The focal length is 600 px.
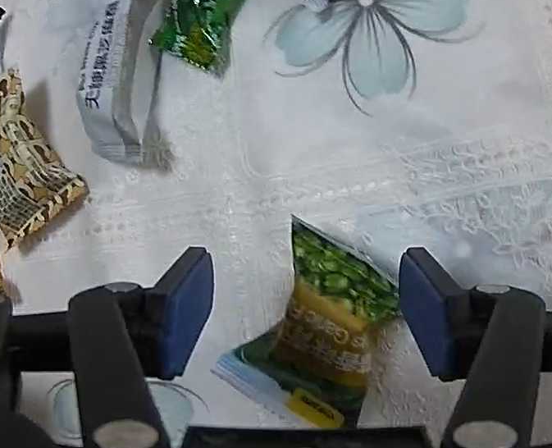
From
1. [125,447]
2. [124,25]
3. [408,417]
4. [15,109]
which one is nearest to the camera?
[125,447]

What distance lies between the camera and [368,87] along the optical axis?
8.24 inches

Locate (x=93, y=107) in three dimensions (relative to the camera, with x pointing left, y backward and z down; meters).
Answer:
(0.071, -0.226, -0.043)

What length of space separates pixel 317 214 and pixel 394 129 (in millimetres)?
40

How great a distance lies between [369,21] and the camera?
0.211 metres

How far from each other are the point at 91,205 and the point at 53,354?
0.546ft

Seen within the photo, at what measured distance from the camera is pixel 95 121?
22.8cm

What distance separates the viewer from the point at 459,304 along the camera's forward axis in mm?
101

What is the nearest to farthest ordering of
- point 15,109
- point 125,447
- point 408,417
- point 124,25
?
point 125,447 → point 408,417 → point 124,25 → point 15,109

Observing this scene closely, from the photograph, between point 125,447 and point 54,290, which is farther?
point 54,290

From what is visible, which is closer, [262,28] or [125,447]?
[125,447]

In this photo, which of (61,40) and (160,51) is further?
(61,40)

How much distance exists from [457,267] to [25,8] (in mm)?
235

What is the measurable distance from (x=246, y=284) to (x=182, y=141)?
61 millimetres

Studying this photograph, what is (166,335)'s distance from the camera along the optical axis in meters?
0.105

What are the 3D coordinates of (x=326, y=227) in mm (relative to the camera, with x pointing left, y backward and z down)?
(-17, -213, 1)

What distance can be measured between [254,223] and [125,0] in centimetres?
10.2

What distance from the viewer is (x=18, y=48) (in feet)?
0.904

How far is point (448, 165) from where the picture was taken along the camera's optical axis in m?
0.198

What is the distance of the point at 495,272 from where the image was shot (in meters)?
0.192

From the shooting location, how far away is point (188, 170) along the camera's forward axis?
23.5cm

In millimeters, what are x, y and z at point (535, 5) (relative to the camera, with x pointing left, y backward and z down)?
(-90, -188, -73)
